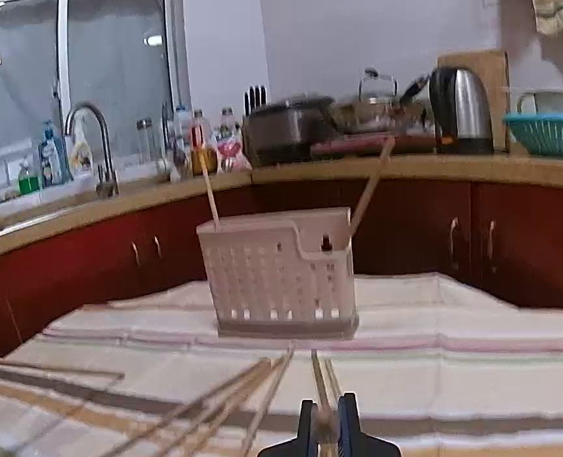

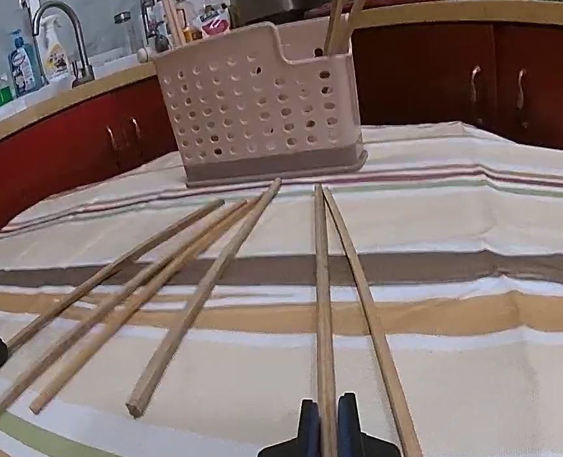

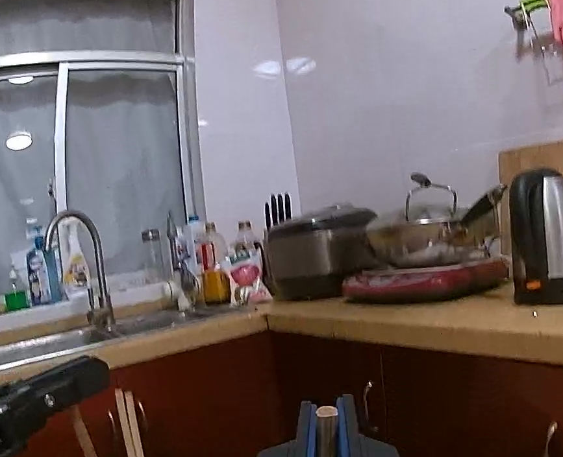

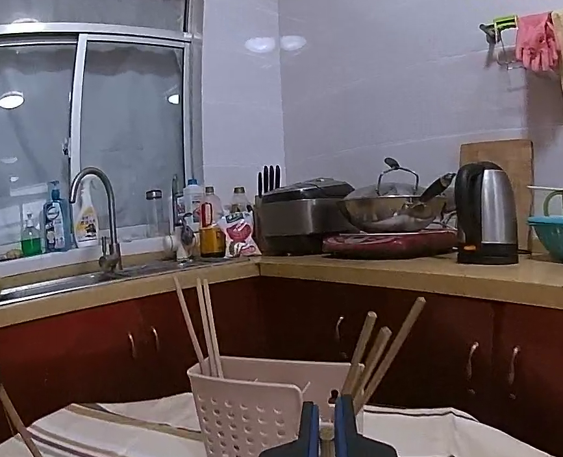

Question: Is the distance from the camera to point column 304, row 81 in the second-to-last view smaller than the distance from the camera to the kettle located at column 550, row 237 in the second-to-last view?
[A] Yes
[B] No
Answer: B

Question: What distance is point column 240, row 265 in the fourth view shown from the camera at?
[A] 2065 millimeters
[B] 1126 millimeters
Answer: B

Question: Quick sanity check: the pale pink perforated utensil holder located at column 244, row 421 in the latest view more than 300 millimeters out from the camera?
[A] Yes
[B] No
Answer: A

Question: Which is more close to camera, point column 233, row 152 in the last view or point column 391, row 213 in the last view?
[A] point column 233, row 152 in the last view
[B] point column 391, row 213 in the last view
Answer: B

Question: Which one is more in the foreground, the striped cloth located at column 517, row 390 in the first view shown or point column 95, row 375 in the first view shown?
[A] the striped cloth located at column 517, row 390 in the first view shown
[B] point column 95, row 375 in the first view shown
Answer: A

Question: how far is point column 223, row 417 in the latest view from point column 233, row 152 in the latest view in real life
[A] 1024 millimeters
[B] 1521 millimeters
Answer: B

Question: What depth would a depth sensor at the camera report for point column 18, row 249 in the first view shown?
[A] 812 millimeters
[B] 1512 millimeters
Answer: A

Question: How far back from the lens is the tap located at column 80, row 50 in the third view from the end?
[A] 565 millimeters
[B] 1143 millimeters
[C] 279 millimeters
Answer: B

